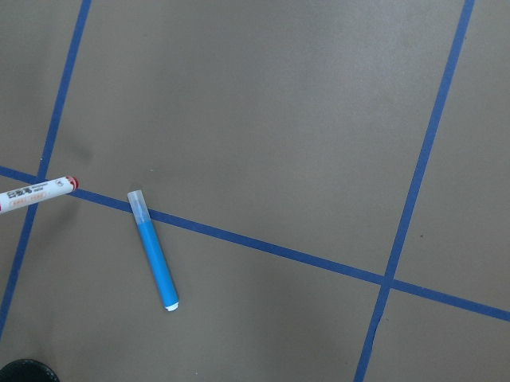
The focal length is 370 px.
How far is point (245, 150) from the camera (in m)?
0.399
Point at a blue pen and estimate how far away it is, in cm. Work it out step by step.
Pixel: (135, 196)
Endpoints: (133, 191), (173, 310)
Apparent size = sqrt((173 - 133)**2 + (310 - 191)**2) = 126 px
Actual size ~ 13.4 cm
Depth = focal length * actual size / apparent size = 370 * 13.4 / 126 = 39.3 cm
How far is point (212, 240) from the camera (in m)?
0.400
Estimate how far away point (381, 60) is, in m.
0.393
